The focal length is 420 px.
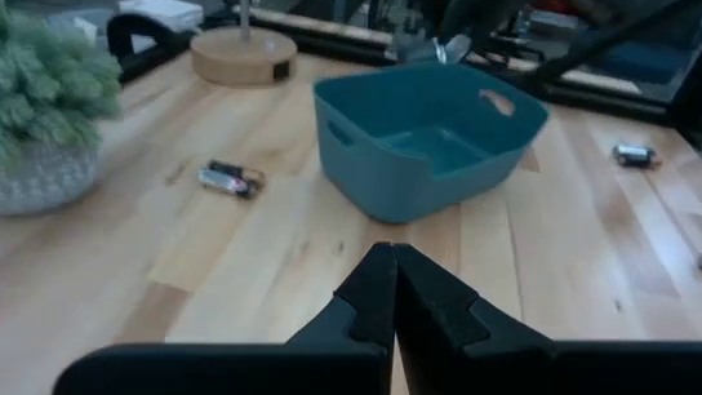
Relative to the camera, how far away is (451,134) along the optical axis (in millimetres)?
476

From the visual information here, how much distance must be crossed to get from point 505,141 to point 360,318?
1.318 feet

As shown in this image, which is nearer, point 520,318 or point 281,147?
point 520,318

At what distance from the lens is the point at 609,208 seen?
412mm

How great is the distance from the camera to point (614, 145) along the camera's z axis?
525mm

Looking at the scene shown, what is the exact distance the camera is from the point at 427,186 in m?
0.318

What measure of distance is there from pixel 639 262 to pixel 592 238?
4.0cm

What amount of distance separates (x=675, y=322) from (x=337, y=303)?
1.122 ft

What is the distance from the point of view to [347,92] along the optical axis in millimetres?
399

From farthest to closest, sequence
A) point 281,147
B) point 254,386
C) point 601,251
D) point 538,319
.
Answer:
point 281,147 → point 601,251 → point 538,319 → point 254,386

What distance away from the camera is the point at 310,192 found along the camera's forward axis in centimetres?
37.2

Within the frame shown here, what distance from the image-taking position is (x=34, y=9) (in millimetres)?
2940

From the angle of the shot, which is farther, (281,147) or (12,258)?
(281,147)

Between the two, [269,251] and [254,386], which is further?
[269,251]

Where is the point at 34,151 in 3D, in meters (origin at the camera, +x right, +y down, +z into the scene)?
(-0.205, -0.030, 0.269)

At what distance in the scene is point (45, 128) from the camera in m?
0.256

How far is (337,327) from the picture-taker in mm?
64

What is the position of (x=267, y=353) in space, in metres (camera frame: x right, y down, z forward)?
(-0.007, 0.013, 0.035)

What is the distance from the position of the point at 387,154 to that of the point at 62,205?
0.826 feet

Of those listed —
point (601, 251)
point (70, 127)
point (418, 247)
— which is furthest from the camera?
point (601, 251)

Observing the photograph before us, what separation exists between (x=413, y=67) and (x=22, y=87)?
0.331 metres

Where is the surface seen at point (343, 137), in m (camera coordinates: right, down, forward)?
(-0.006, -0.049, 0.341)

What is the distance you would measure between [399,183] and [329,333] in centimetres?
25.5
